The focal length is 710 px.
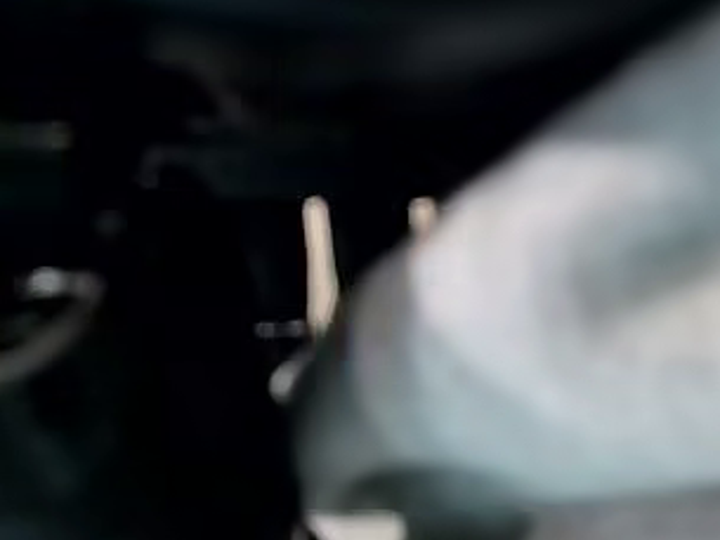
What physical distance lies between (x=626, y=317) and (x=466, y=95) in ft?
0.08

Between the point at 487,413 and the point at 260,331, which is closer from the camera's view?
the point at 487,413

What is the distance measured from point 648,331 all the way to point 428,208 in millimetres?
29

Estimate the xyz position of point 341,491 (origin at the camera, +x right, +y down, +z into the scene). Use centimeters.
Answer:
(-0.2, 2.7, 8.7)

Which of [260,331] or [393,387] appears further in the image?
[260,331]

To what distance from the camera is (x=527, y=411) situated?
0.210 ft

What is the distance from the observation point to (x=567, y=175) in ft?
0.20

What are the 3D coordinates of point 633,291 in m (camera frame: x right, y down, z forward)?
(0.024, 0.002, 0.060)

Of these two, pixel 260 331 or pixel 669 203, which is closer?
pixel 669 203

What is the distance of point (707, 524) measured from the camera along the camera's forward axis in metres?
0.07

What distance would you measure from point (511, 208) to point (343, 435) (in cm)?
3.5

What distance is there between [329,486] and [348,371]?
1.8 cm

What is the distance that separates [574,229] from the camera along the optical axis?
0.195 ft

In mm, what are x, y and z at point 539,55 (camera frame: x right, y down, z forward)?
(16, -19, 63)

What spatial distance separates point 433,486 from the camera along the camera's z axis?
7.9 cm

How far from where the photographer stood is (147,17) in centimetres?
6.8

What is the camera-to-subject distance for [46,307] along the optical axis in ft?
0.25

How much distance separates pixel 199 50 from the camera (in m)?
0.07

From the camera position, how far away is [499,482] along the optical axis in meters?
0.07

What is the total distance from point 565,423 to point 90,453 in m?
0.05
